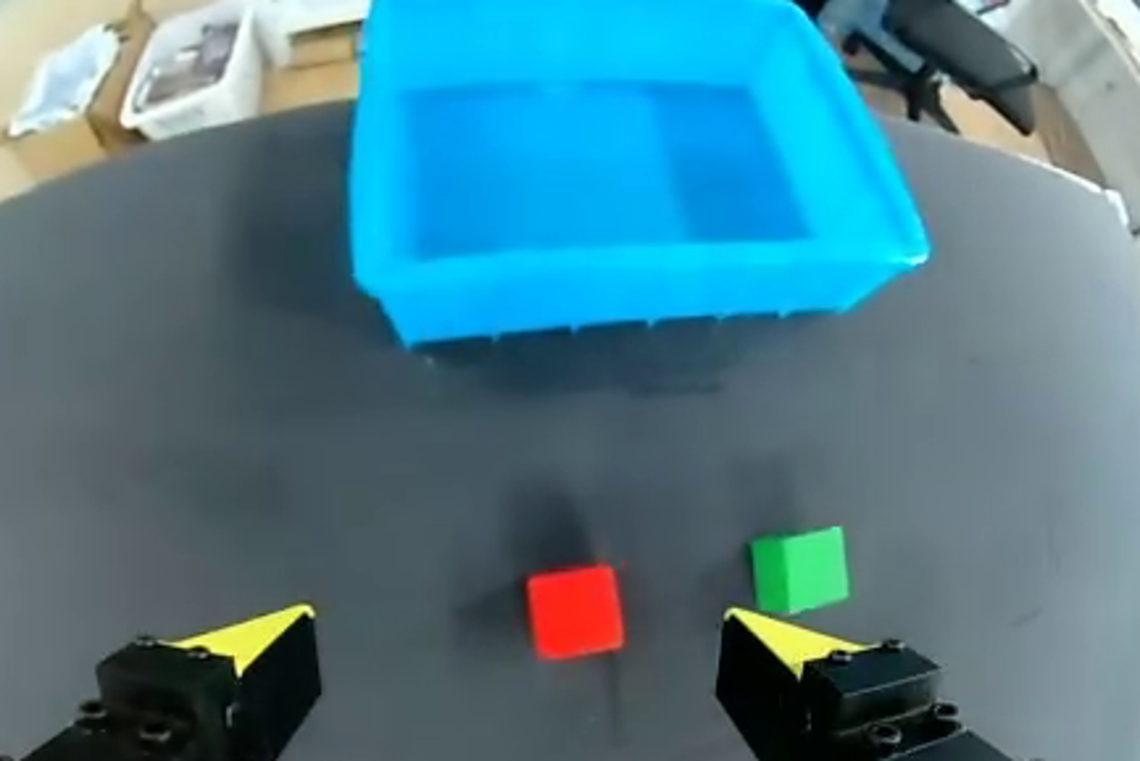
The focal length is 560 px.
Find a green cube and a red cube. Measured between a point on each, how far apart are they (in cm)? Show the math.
Green cube: at (801, 570), depth ≈ 19.1 cm
Red cube: at (575, 612), depth ≈ 18.6 cm
Gap across the image ≈ 9.1 cm
Depth gap = 19.1 − 18.6 = 0.5 cm
Total distance = √(gap across the image² + depth gap²) = √(9.1² + 0.5²) = 9.1 cm
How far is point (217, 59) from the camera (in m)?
1.01
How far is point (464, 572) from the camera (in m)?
0.21
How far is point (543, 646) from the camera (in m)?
0.18
